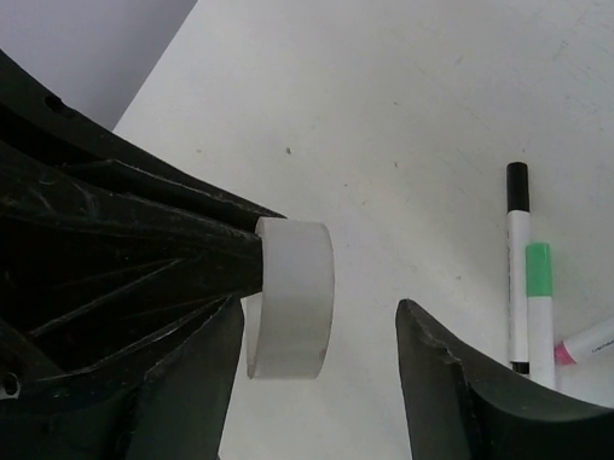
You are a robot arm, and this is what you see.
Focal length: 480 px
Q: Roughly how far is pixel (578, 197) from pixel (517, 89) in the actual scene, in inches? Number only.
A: 3
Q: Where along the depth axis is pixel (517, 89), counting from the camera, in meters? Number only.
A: 0.29
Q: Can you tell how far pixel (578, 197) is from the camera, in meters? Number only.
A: 0.26
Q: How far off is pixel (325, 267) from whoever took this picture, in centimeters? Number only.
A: 13
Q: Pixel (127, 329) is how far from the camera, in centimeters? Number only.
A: 15
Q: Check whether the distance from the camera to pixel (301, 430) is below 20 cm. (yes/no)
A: no
